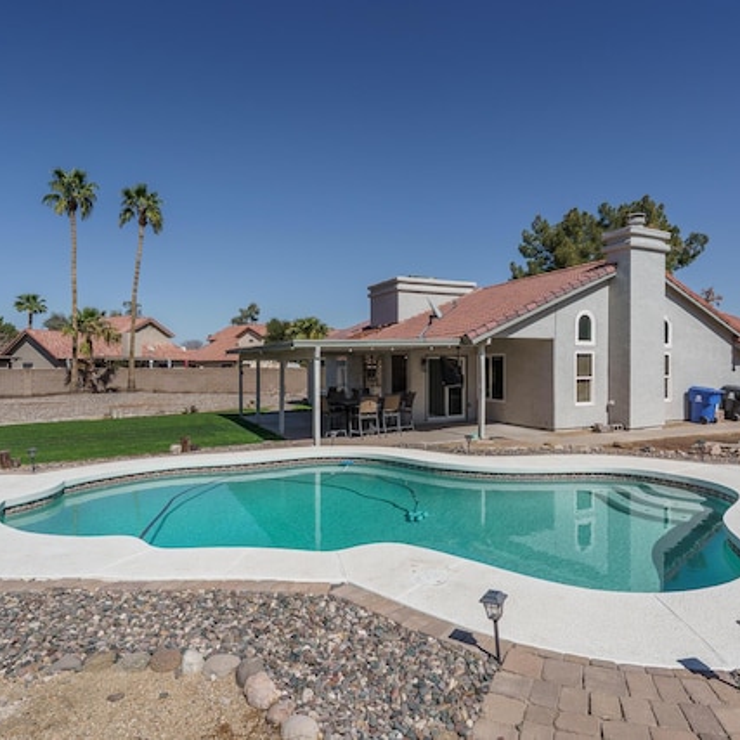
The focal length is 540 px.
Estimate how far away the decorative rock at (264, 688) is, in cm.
341.9
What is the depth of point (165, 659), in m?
3.821
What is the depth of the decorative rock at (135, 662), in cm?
383.2
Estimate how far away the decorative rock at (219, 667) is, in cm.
375.6
